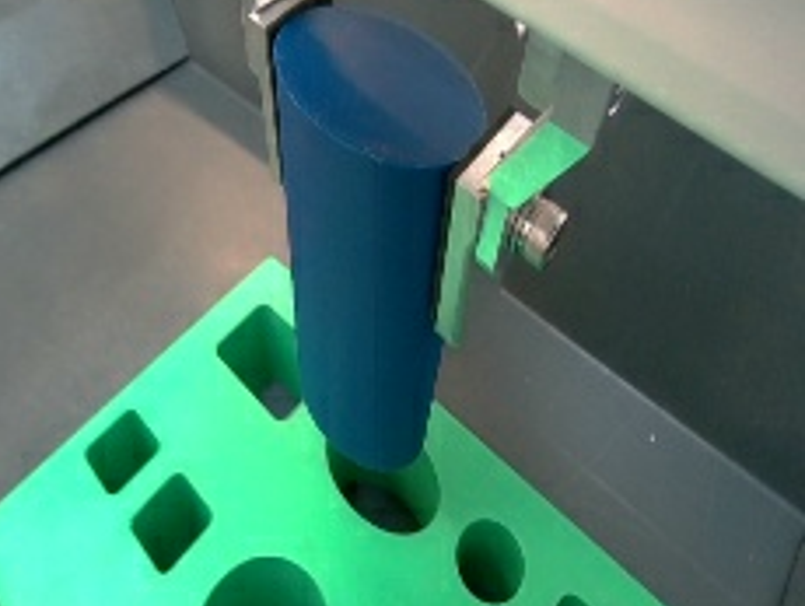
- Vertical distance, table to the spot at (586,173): 76 millimetres.
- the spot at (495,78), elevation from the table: 92 millimetres.
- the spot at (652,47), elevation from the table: 224 millimetres.
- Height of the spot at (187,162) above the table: 0 millimetres.
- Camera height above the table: 257 millimetres.
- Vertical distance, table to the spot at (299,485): 50 millimetres.
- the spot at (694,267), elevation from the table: 65 millimetres.
